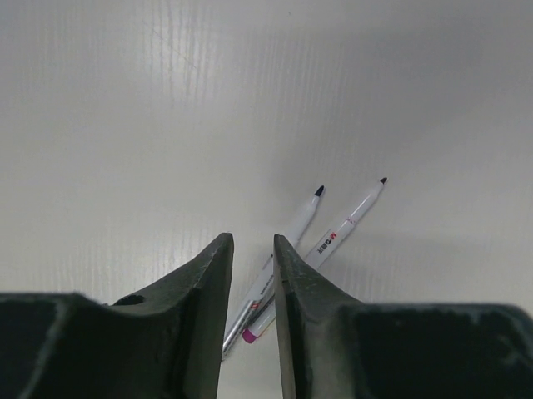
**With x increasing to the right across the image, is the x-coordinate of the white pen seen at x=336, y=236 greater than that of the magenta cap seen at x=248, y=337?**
Yes

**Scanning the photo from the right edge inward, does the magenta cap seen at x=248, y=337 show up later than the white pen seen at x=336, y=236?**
Yes

